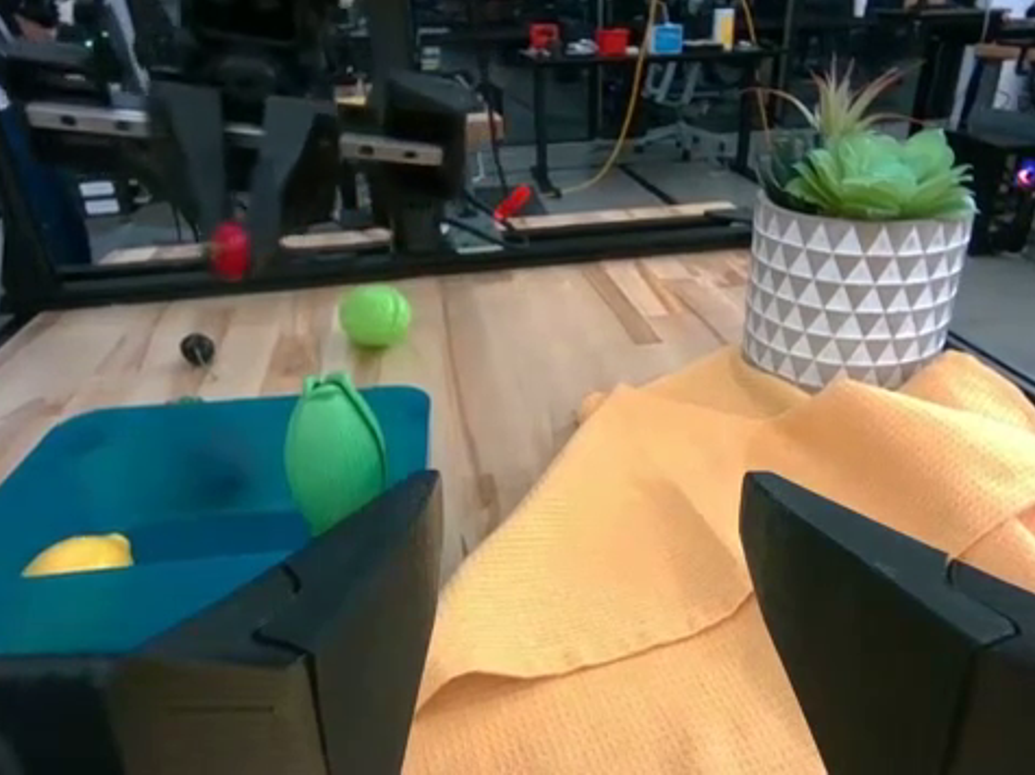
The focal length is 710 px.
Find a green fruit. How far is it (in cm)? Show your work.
Position in the image: (375, 308)
Opposite edges: (341, 316), (410, 316)
Apparent size = 410 - 341 = 69 px
True size ≈ 5.4 cm
Distance from the camera = focal length × true size / apparent size = 710 × 5.4 / 69 = 55.6 cm
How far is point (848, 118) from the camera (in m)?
0.439
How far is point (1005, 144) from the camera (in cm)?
310.3
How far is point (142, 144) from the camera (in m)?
0.293
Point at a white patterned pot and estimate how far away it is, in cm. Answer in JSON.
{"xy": [855, 281], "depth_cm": 41.6}
